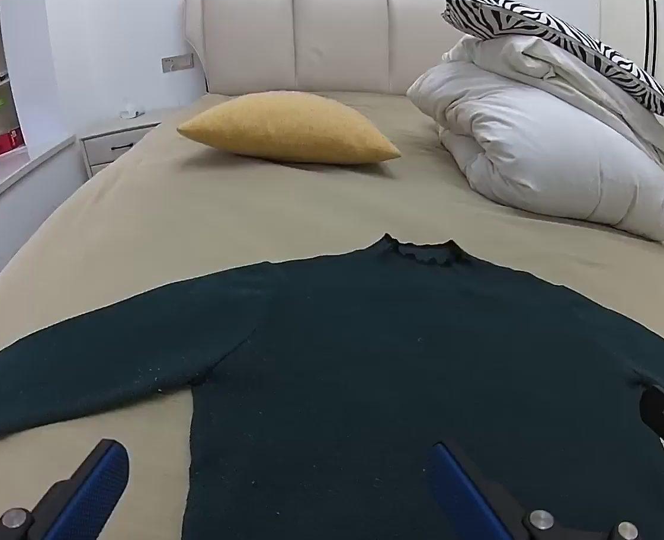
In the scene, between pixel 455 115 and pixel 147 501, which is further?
pixel 455 115

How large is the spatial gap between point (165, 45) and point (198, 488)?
2.20m

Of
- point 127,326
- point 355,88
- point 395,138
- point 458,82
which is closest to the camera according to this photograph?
point 127,326

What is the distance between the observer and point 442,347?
12.97 inches

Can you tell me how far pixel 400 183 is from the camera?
2.255 feet

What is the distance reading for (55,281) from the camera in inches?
15.42

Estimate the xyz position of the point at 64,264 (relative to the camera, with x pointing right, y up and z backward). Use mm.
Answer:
(-384, 24, -422)

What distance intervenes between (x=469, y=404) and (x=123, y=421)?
0.29m

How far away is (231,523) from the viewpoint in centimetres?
18.2

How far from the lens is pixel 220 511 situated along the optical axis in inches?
7.39

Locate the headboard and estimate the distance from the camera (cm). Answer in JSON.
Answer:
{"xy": [310, 38], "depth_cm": 147.2}

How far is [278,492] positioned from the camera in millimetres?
199

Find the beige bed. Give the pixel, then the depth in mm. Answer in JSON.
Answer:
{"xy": [134, 220], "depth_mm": 520}

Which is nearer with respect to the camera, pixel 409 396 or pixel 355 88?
pixel 409 396

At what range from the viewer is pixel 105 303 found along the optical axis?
0.36 metres

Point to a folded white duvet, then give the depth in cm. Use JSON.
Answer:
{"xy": [548, 162], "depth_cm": 55.2}

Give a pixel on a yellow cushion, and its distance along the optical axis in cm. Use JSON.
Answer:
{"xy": [286, 126], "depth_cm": 66.7}

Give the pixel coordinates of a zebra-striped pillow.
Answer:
(570, 44)

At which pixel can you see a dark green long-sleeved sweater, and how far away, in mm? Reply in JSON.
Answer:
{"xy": [381, 376], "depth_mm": 287}

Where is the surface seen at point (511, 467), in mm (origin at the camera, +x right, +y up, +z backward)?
(154, -151, -238)

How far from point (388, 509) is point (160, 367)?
0.22 meters

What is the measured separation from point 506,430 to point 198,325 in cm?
30.2

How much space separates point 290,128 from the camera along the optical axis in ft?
2.19
